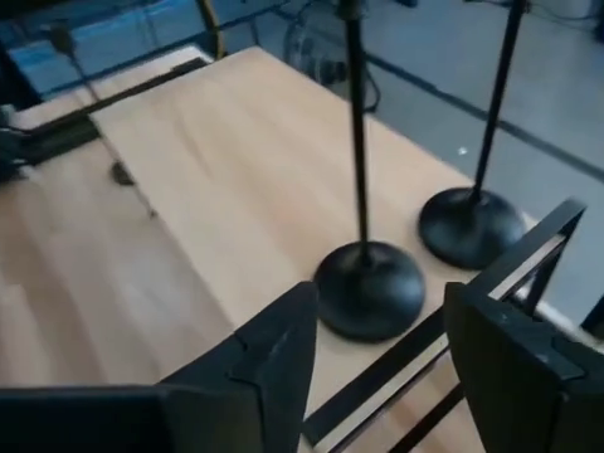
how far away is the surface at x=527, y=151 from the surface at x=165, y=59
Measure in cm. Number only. 154.7
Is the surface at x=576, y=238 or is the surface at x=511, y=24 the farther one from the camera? surface at x=576, y=238
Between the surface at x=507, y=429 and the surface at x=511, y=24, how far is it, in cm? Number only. 16.9
